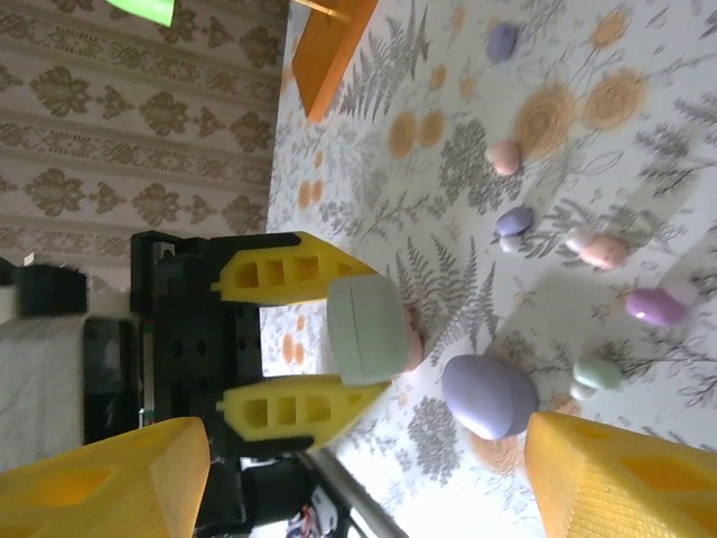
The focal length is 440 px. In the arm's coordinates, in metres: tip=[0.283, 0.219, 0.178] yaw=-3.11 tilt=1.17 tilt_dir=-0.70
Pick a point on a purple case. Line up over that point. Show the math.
Purple case: pixel (489, 395)
Spot straight below the gripper: right of the picture
Error right in the picture ≈ -0.099 m
Error up in the picture ≈ -0.001 m
Picture right, in the arm's axes = (cos(yaw), sin(yaw)) = (cos(-3.11), sin(-3.11)) = (-1.000, -0.032)
Picture up, in the arm's axes = (-sin(yaw), cos(yaw)) = (0.032, -1.000)
Move = error right × picture right + error up × picture up = -0.099 × (-1.000, -0.032) + (-0.001) × (0.032, -1.000) = (0.099, 0.004) m
Target = tip + move = (0.283, 0.219) + (0.099, 0.004) = (0.382, 0.223) m
Length of the move = √(0.099² + 0.004²) = 0.099 m
Lined up to begin with (within 0.02 m)? 0.099 ≥ 0.02, so no
